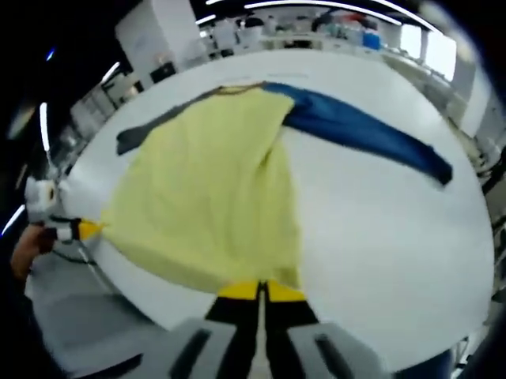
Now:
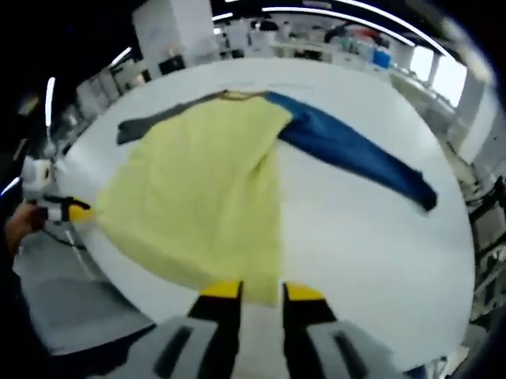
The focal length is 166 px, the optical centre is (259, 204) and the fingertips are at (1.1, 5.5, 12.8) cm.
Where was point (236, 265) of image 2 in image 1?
[252, 264]
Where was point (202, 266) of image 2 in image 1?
[217, 268]
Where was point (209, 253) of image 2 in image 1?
[223, 255]
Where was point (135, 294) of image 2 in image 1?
[150, 305]
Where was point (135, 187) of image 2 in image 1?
[139, 195]
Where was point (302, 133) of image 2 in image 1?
[307, 118]
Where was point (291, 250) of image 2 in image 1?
[308, 242]
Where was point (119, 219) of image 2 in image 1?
[126, 230]
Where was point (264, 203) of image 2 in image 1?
[274, 197]
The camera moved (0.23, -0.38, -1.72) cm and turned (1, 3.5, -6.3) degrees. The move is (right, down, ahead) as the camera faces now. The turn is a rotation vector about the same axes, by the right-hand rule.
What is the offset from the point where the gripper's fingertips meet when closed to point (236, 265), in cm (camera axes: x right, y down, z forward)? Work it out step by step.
Match in image 1: (252, 264)
Lens distortion: small
Corrected for the turn = (252, 264) rotated by (-1, -3.5, 6.3) degrees = (235, 266)
Disparity in x = 235 - 236 = -1 px, too small to triangulate
Depth by eye ~ 15.1 cm
Right of the camera ~ -2.2 cm
Down from the camera ~ 5.9 cm
Offset = (right, down, depth) - fingertips = (-2.2, 5.9, 15.1) - (1.1, 5.5, 12.8) = (-3.3, 0.4, 2.3) cm
Would the fingertips close on that exact spot? no
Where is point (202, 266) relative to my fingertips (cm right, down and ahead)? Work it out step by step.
Match in image 1: (217, 268)
Lens distortion: small
Corrected for the turn = (217, 268) rotated by (-1, -3.5, 6.3) degrees = (199, 267)
Disparity in x = 199 - 202 = -3 px, too small to triangulate
Depth by eye ~ 15.3 cm
Right of the camera ~ -5.7 cm
Down from the camera ~ 6.3 cm
Offset = (right, down, depth) - fingertips = (-5.7, 6.3, 15.3) - (1.1, 5.5, 12.8) = (-6.8, 0.8, 2.5) cm
Would the fingertips close on that exact spot? no
